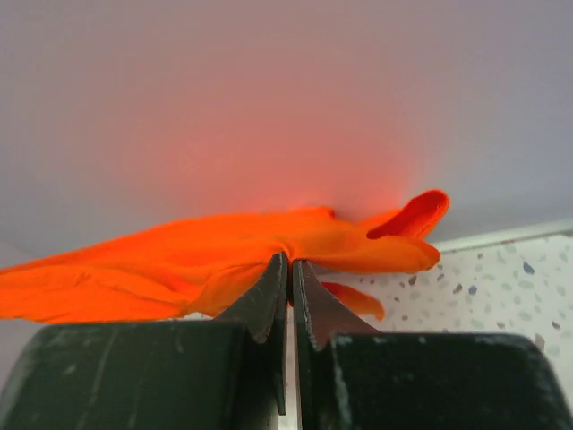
<question>Check whether the spot at (293, 276) lies at a greater depth than the spot at (304, 305). Write 1 for yes and 0 for no.</question>
<answer>1</answer>
<question>Depth of the spot at (341, 322) from the viewer?</question>
<answer>3.2 inches</answer>
<question>Could you estimate how far the spot at (299, 74) is from the camera?</question>
<answer>15.5 inches</answer>
<question>distance the spot at (178, 25) and the spot at (299, 74)</question>
<answer>5.3 inches</answer>
<question>does the spot at (81, 92) sit further than 7 inches away from the lens
Write 1 for yes and 0 for no.</question>
<answer>1</answer>
